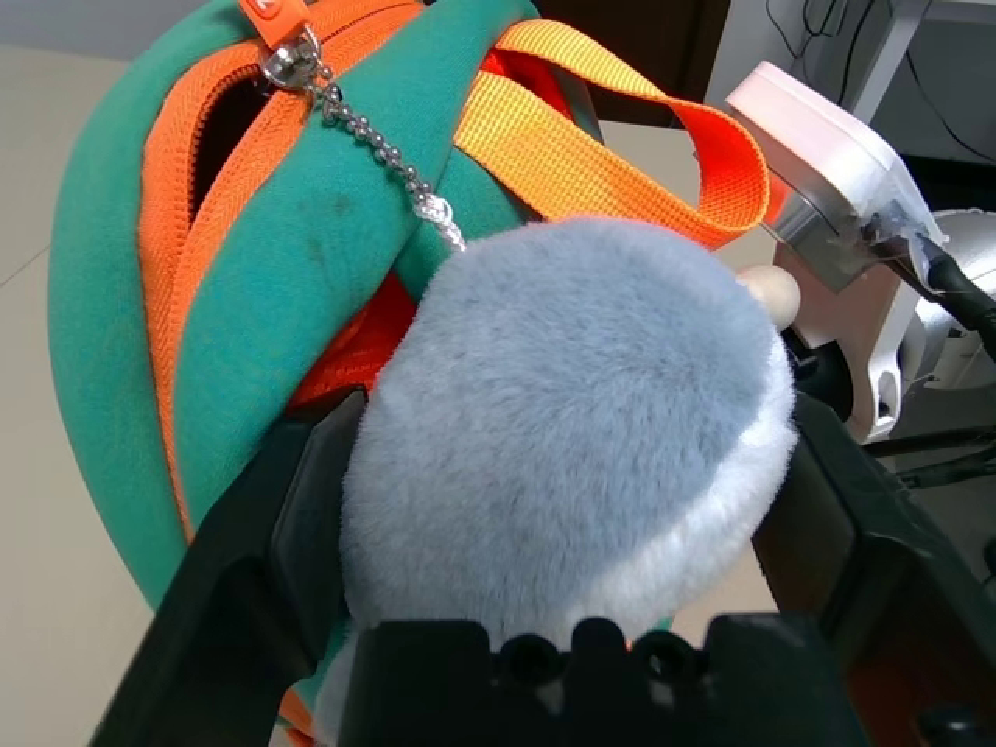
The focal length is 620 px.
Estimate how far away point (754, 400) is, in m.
0.09
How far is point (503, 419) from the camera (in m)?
0.08
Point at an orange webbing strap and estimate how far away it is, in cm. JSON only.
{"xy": [562, 171], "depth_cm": 11.7}
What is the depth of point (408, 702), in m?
0.06
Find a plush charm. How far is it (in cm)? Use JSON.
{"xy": [576, 444], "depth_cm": 8.3}
